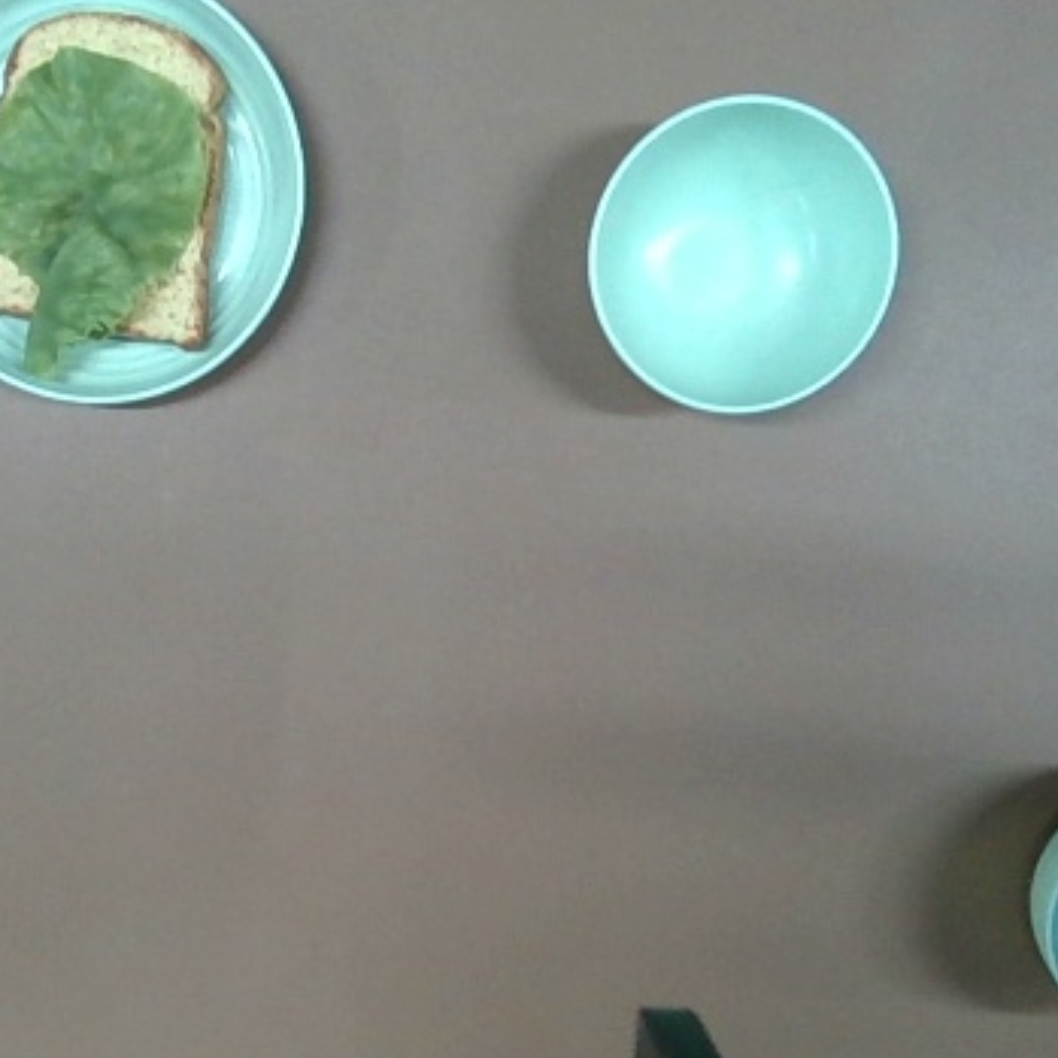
What would you say the width of the mint bowl at pixel [747, 253] is (metres)? No need to be exact.
Answer: around 0.13 m
Estimate the distance from the camera to the mint bowl at pixel [747, 253]. Give it in metres. No need to be exact.
Answer: around 0.55 m
I want to know how far the green bowl at pixel [1047, 920] is from the mint bowl at pixel [747, 253]. Give it in metres. No need to be exact.
Answer: around 0.36 m
